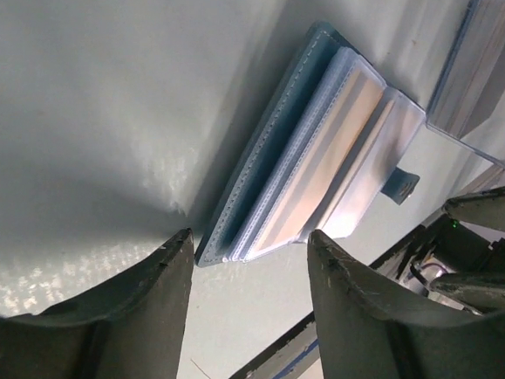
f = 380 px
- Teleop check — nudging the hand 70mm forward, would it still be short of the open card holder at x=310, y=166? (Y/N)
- N
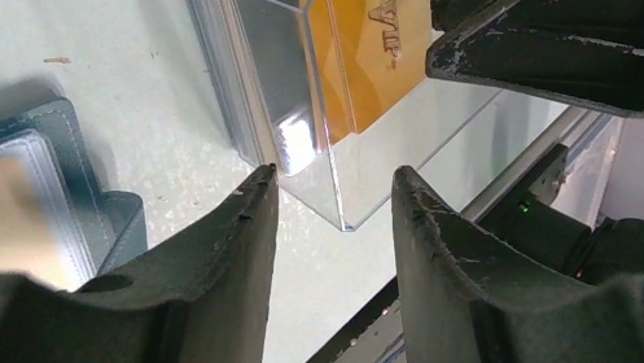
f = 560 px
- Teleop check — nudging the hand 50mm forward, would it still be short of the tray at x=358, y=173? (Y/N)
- Y
